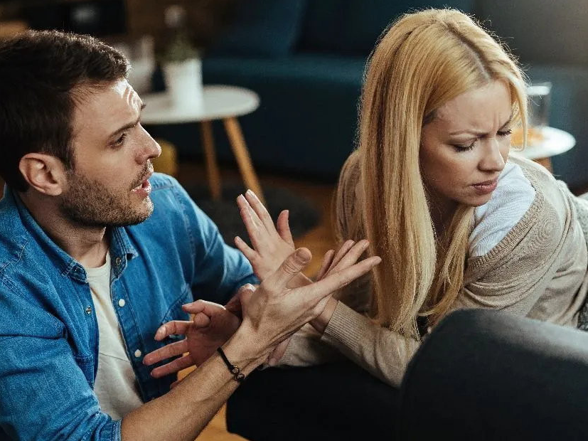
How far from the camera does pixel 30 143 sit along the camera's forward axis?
1.35m

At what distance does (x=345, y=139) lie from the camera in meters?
4.33

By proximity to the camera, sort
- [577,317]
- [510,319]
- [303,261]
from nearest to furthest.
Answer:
[510,319], [303,261], [577,317]

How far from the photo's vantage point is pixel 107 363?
1.51 meters

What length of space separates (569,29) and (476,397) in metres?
3.74

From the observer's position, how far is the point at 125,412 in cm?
153

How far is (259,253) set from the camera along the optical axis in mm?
1413

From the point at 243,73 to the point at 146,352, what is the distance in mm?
3369

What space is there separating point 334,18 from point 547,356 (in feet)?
14.5

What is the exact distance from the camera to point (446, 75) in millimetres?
1331

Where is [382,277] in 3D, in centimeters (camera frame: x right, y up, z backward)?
(14, -9, -148)

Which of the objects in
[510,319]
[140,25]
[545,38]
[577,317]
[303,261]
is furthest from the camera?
[140,25]

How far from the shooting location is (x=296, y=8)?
5127 millimetres

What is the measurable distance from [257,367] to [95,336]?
25cm

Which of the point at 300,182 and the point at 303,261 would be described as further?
the point at 300,182

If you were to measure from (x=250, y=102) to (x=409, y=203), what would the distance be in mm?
2752

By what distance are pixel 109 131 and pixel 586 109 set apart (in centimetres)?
313

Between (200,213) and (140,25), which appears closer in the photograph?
(200,213)

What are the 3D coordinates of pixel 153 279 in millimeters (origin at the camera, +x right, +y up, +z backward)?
(-229, -96, -1562)

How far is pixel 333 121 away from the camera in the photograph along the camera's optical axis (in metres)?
4.37

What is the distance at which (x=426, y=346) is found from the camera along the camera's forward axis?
2.79ft

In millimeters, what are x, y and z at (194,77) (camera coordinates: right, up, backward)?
(-420, 602, -4064)
